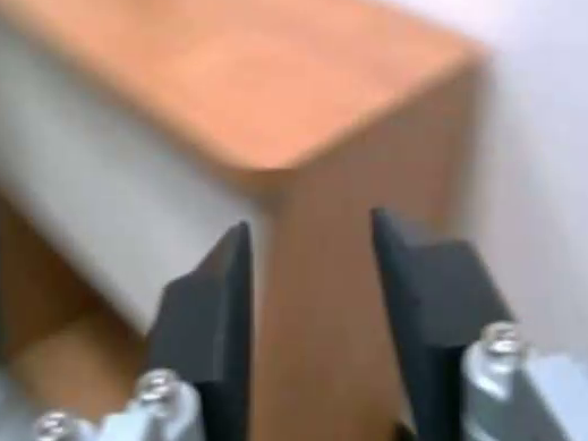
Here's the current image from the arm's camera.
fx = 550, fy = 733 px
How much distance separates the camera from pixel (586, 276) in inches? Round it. 20 inches, roughly.
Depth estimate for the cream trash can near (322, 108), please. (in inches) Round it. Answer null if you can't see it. null
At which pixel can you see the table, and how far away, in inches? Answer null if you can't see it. (246, 57), 16 inches
